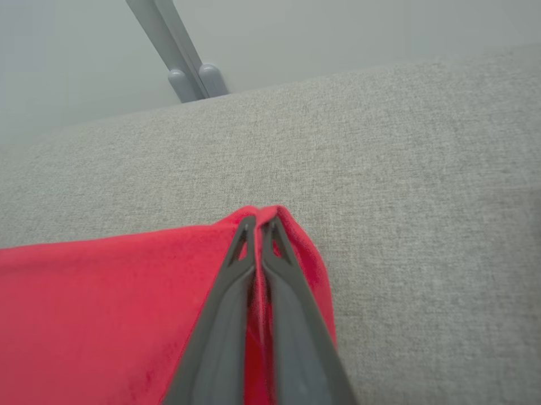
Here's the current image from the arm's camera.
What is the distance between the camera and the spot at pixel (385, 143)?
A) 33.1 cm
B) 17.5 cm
B) 17.5 cm
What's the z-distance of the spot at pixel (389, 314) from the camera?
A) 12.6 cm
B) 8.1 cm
A) 12.6 cm
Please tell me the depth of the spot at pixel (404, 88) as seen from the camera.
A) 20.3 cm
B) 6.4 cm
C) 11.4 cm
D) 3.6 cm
A) 20.3 cm
